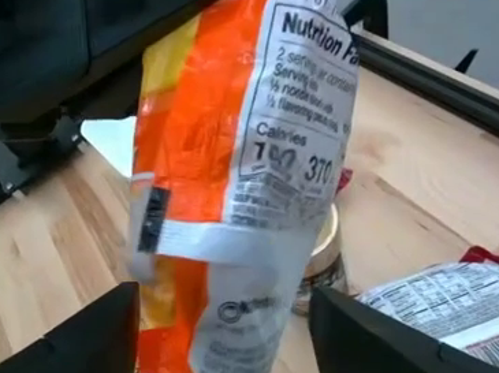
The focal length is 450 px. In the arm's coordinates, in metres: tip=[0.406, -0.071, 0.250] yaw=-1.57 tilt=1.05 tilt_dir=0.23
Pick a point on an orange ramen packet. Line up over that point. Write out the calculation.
Orange ramen packet: pixel (234, 185)
Where the gripper would land: (228, 304)
Offset right in the image ≈ 0.010 m
Offset up in the image ≈ 0.012 m
Image right, in the arm's axes = (cos(yaw), sin(yaw)) = (cos(-1.57), sin(-1.57)) = (0.001, -1.000)
Image up, in the arm's axes = (-sin(yaw), cos(yaw)) = (1.000, 0.001)
Move = offset right × image right + offset up × image up = 0.010 × (0.001, -1.000) + 0.012 × (1.000, 0.001) = (0.012, -0.010) m
New position = tip + move = (0.406, -0.071) + (0.012, -0.010) = (0.418, -0.081) m
Distance to move = √(0.012² + (-0.010)²) = 0.016 m
Lined up before the move (within 0.02 m)? 0.016 < 0.02, so yes
